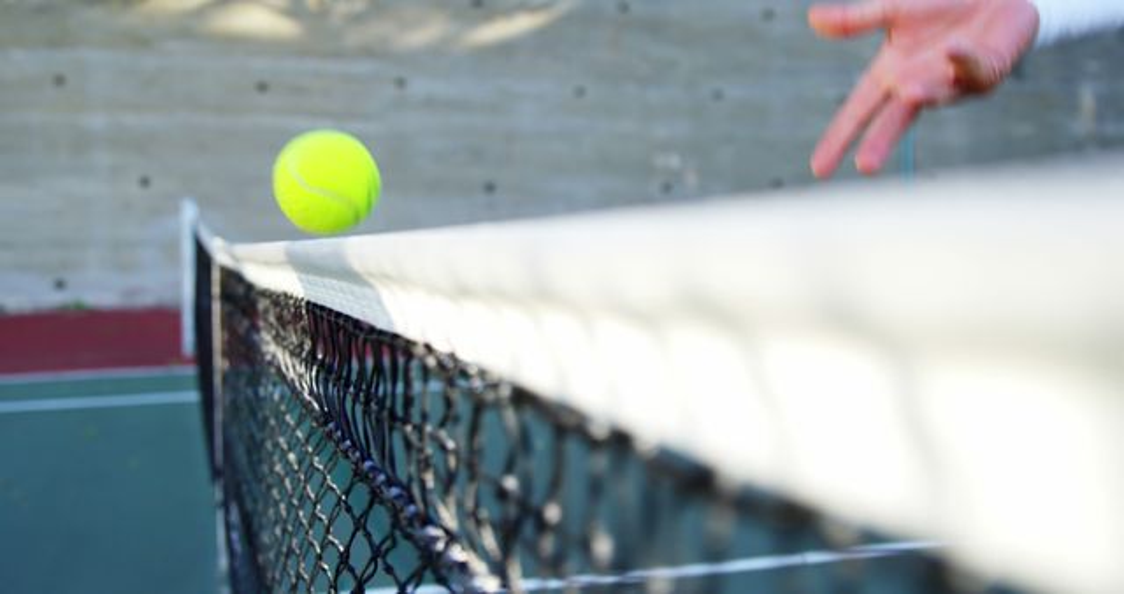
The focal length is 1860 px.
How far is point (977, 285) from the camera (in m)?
0.468
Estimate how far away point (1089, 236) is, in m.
0.462
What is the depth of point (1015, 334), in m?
0.467
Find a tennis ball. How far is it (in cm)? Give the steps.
Location: (325, 181)
Opposite edges: (274, 169), (378, 194)
Apparent span = sqrt((378 - 274)**2 + (194 - 169)**2) = 107 px
Physical span ~ 6.7 cm
Distance from the camera = focal length * physical span / apparent span = 1860 * 6.7 / 107 = 116.5 cm
